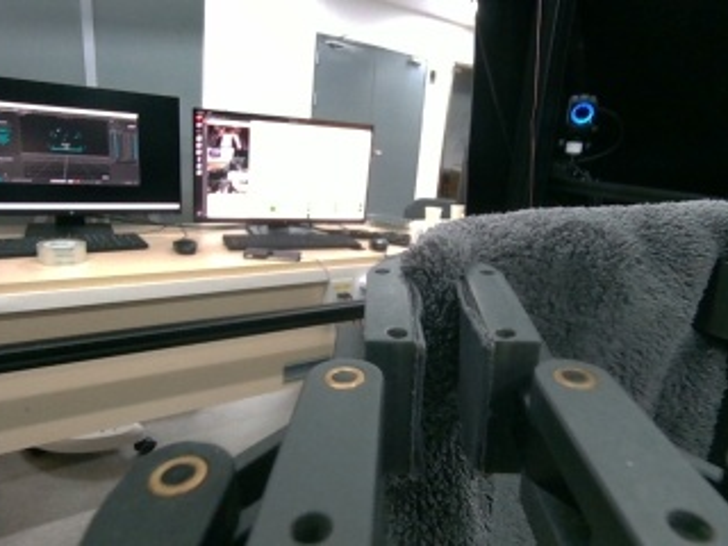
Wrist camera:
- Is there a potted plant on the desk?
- No
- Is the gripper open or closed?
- Slightly open
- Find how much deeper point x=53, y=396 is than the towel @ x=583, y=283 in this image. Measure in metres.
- 1.07 meters
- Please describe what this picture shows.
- A dark robotic gripper is positioned at a fluffy grey towel, with a desk holding two monitors, keyboards and a roll of tape in the background.
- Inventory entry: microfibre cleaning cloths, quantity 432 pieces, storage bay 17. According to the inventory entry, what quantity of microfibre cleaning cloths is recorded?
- 432 pieces
